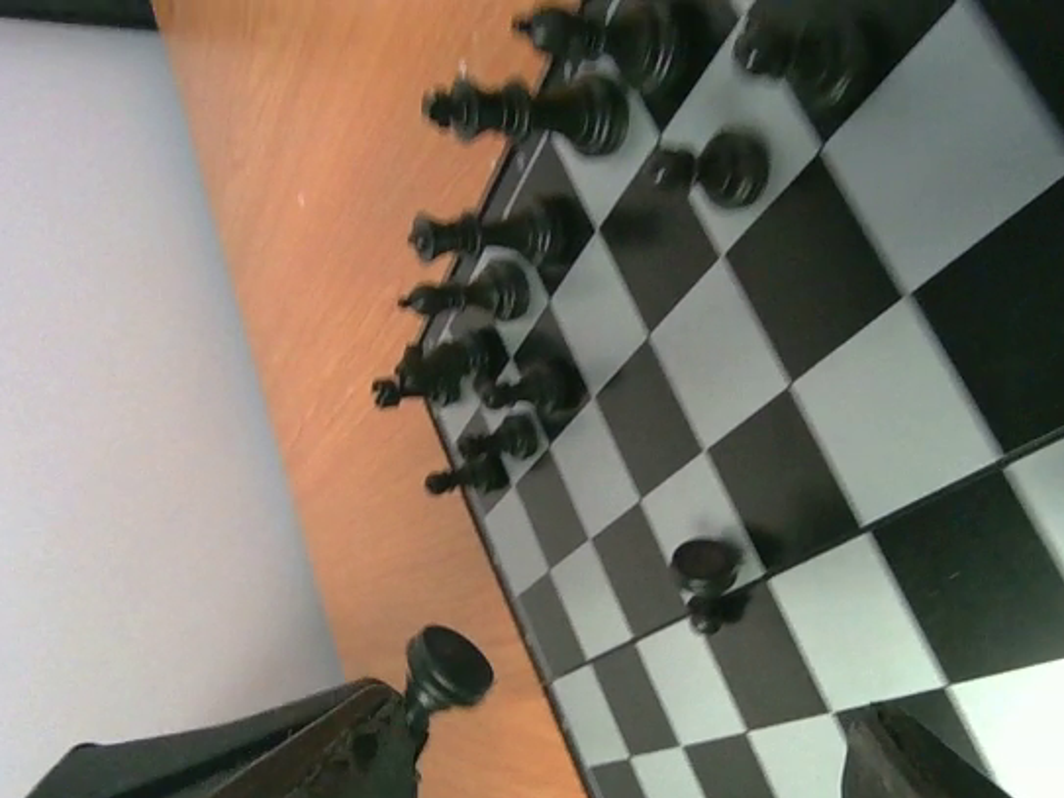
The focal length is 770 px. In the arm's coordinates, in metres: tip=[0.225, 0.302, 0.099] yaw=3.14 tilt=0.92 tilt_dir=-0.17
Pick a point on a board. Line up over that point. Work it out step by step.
Board: pixel (943, 377)
Where the gripper would land: (955, 565)
Gap right in the picture ~ -0.006 m
Gap up in the picture ~ 0.033 m
Picture right, in the arm's axes = (cos(yaw), sin(yaw)) = (cos(3.14), sin(3.14)) = (-1.000, 0.002)
Picture up, in the arm's axes = (-sin(yaw), cos(yaw)) = (-0.002, -1.000)
Move = gap right * picture right + gap up * picture up = -0.006 * (-1.000, 0.002) + 0.033 * (-0.002, -1.000) = (0.006, -0.033) m
New position = tip + move = (0.225, 0.302) + (0.006, -0.033) = (0.231, 0.269) m
Length of the move = sqrt(0.006**2 + (-0.033)**2) = 0.034 m
Lined up to begin with (within 0.02 m)? 0.034 >= 0.02, so no
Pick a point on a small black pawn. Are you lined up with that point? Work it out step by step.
Small black pawn: pixel (729, 167)
Where the gripper would land: (955, 565)
Gap right in the picture ~ -0.049 m
Gap up in the picture ~ 0.067 m
Picture right, in the arm's axes = (cos(yaw), sin(yaw)) = (cos(3.14), sin(3.14)) = (-1.000, 0.002)
Picture up, in the arm's axes = (-sin(yaw), cos(yaw)) = (-0.002, -1.000)
Move = gap right * picture right + gap up * picture up = -0.049 * (-1.000, 0.002) + 0.067 * (-0.002, -1.000) = (0.049, -0.067) m
New position = tip + move = (0.225, 0.302) + (0.049, -0.067) = (0.274, 0.235) m
Length of the move = sqrt(0.049**2 + (-0.067)**2) = 0.083 m
Lined up (within 0.02 m)? 0.083 >= 0.02, so no
